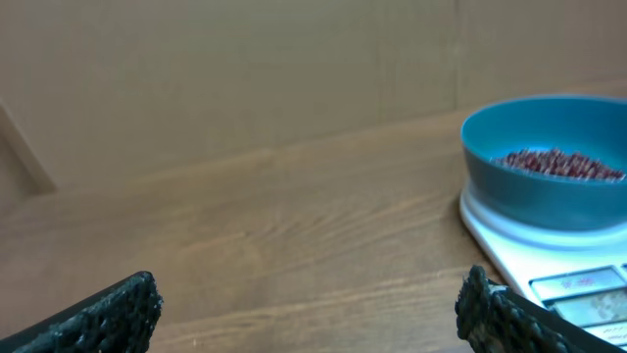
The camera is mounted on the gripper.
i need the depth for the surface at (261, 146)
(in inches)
24.8in
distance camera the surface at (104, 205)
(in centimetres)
55.4cm
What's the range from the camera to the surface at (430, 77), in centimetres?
59.4cm
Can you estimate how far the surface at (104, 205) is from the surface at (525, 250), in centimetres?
62.0cm
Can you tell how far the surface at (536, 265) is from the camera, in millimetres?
264mm
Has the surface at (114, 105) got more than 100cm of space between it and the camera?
no
